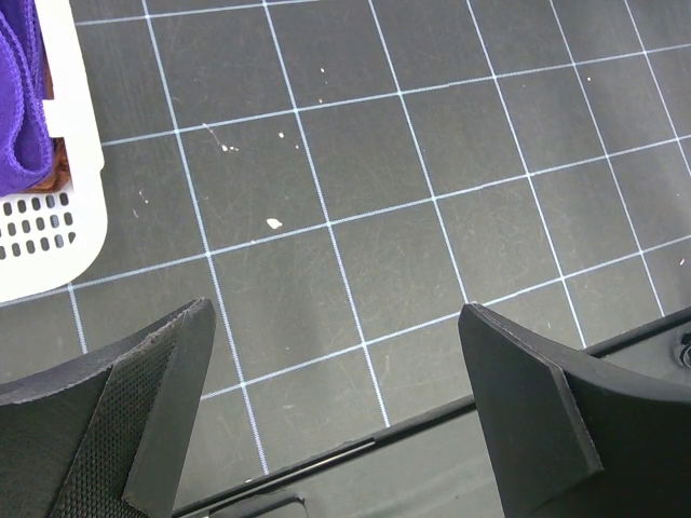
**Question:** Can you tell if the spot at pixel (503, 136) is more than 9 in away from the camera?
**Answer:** yes

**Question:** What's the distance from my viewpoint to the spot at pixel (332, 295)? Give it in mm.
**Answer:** 361 mm from the camera.

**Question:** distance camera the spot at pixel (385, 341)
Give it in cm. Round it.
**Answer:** I'd estimate 36 cm.

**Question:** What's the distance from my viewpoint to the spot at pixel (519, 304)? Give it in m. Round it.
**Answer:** It's 0.40 m away.

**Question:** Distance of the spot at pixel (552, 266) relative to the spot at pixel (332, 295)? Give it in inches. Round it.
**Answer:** I get 9 in.

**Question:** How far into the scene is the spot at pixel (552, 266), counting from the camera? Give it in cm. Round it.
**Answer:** About 41 cm.

